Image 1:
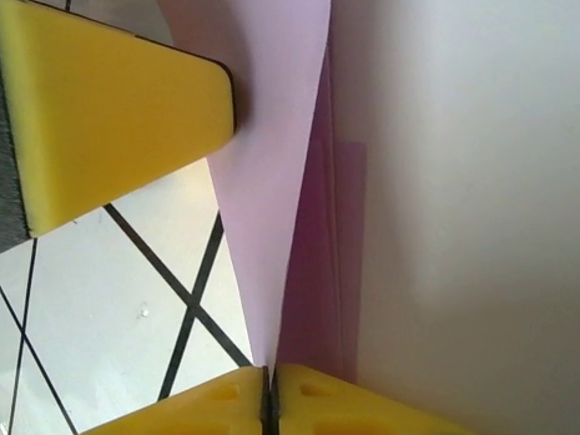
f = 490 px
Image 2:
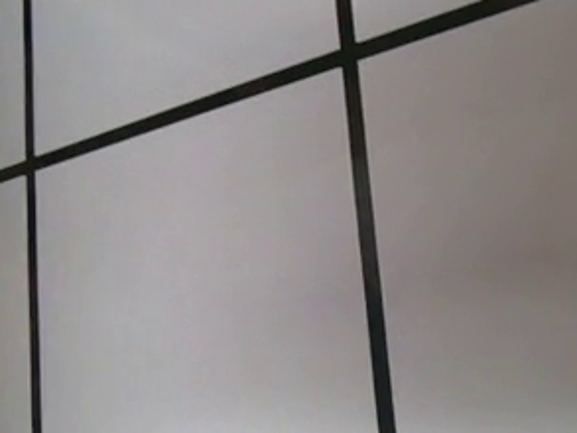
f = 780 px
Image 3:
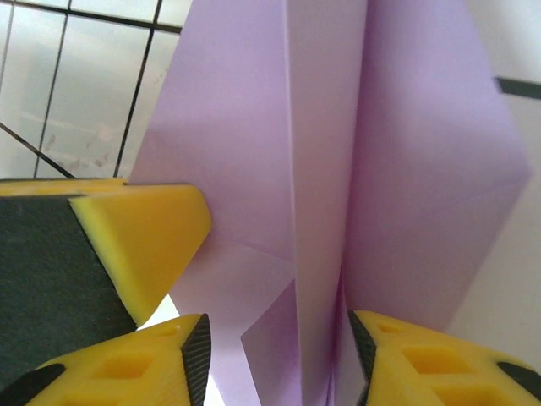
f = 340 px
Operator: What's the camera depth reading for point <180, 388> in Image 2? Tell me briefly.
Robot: Looks like 177 millimeters.
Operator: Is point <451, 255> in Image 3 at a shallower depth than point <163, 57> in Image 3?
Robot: Yes.
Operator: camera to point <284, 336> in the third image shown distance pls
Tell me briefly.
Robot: Around 114 millimeters.
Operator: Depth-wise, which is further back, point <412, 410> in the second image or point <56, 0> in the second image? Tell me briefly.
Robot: Point <56, 0> in the second image is farther.
